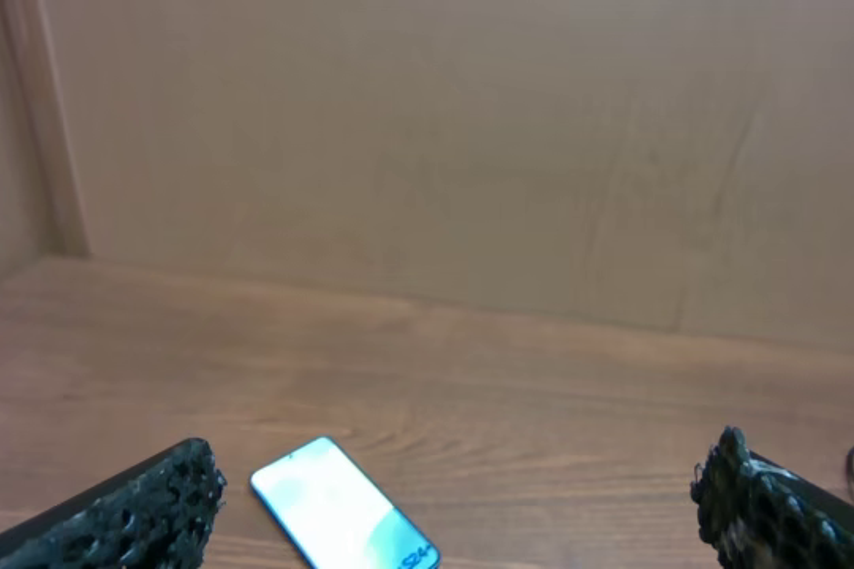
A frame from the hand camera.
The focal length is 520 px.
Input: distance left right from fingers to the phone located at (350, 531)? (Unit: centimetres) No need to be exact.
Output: Maybe 9 cm to the left.
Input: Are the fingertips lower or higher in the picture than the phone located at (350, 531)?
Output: In the picture, the fingertips appear higher than the phone located at (350, 531).
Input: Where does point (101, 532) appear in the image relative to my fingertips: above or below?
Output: In the image, point (101, 532) is below the fingertips.
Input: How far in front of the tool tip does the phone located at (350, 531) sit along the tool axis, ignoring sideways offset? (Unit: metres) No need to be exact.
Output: Something like 0.19 m.
